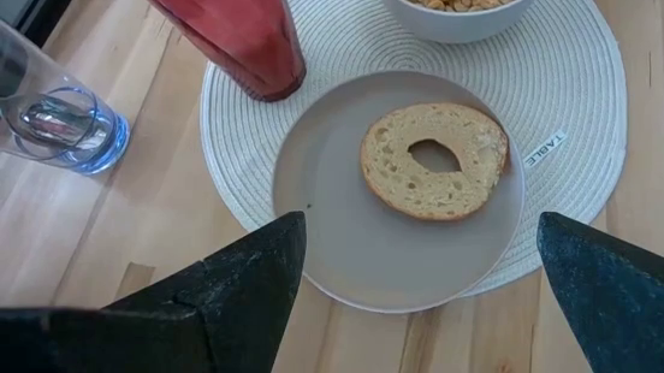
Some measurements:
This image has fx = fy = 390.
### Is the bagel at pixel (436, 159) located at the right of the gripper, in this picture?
yes

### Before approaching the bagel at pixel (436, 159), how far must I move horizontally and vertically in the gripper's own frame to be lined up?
2.6 cm to the right / 4.8 cm down.

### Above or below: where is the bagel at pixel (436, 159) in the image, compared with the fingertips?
Above.

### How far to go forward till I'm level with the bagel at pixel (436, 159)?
Approx. 19.0 cm.

